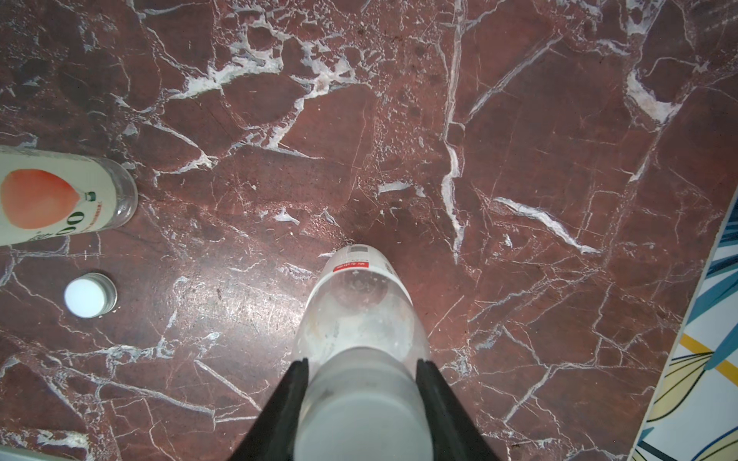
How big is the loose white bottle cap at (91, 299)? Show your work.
Actual size ≈ 4.1 cm
Endpoints: (82, 275), (98, 316)
Apparent size = √((98 − 82)² + (316 − 275)²) = 44 px
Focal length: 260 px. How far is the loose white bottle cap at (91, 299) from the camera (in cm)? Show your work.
Depth = focal length × actual size ÷ apparent size = 260 × 4.1 ÷ 44 = 24.2 cm
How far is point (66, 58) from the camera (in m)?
0.240
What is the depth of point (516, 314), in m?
0.285
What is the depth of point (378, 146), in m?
0.260
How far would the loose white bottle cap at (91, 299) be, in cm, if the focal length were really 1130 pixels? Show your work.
Depth = focal length × actual size ÷ apparent size = 1130 × 4.1 ÷ 44 = 105.3 cm
